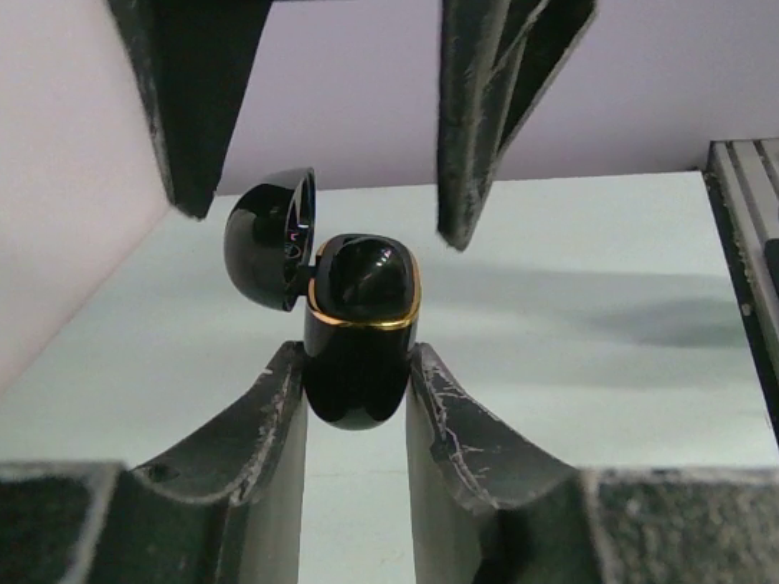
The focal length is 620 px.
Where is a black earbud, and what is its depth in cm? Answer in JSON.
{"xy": [359, 284], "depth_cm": 11.7}
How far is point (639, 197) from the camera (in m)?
0.690
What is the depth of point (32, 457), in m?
0.561
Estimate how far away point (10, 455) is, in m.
0.570
